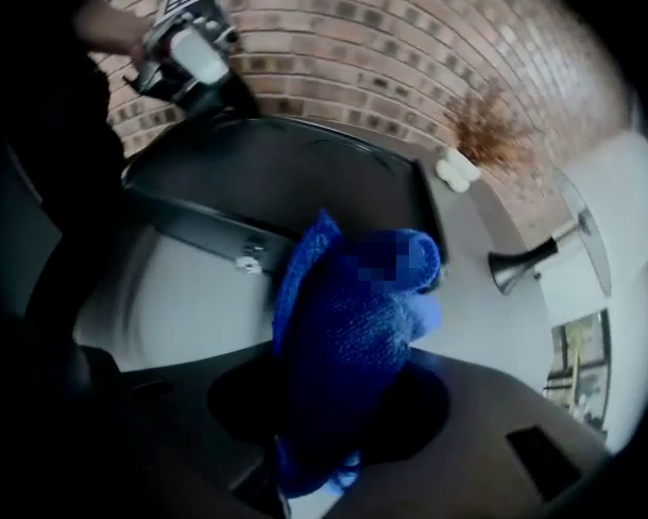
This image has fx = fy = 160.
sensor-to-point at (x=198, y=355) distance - 10 cm
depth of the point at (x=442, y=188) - 31 cm
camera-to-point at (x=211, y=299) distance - 13 cm
